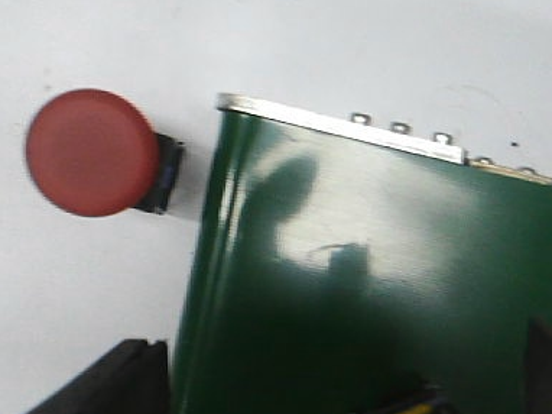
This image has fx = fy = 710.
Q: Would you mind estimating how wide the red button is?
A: 1.5 inches.
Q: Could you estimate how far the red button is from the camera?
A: 8.4 inches.
